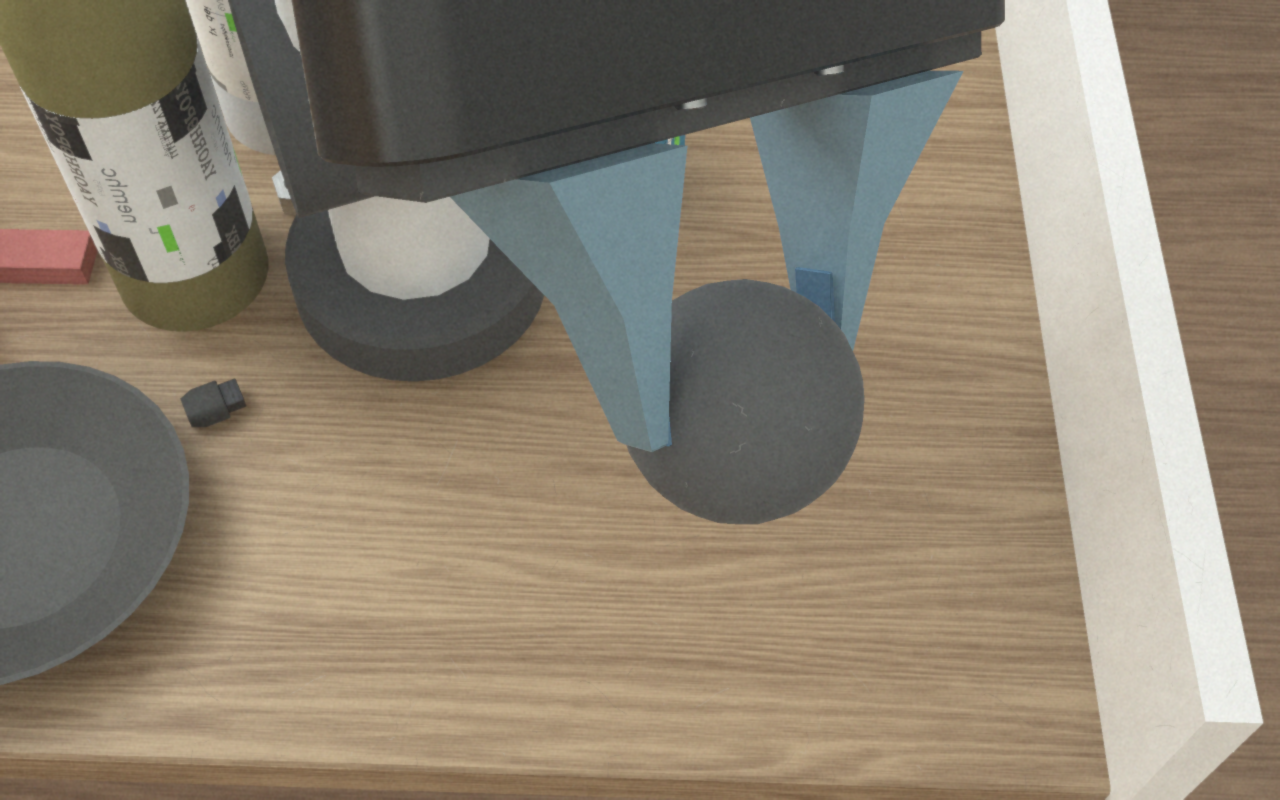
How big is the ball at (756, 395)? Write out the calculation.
Actual size ≈ 4.2 cm
Edges: (716, 522), (790, 290)
Size in the image = sqrt((790 - 716)^2 + (522 - 290)^2) = 244 px
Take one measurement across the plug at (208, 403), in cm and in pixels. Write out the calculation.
Actual size ≈ 2.7 cm
Edges: (186, 413), (240, 391)
Size in the image = sqrt((240 - 186)^2 + (413 - 391)^2) = 58 px
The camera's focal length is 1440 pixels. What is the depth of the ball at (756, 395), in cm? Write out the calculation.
Distance from the camera = focal length * actual size / size in the image = 1440 * 4.2 / 244 = 24.8 cm
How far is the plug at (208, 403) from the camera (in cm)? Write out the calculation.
Distance from the camera = focal length * actual size / size in the image = 1440 * 2.7 / 58 = 67.0 cm
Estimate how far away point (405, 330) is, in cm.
67.9
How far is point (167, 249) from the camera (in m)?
0.668
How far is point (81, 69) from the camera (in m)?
0.572
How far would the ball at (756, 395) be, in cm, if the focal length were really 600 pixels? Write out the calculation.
Distance from the camera = focal length * actual size / size in the image = 600 * 4.2 / 244 = 10.3 cm
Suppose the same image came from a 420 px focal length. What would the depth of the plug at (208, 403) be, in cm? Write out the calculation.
Distance from the camera = focal length * actual size / size in the image = 420 * 2.7 / 58 = 19.6 cm
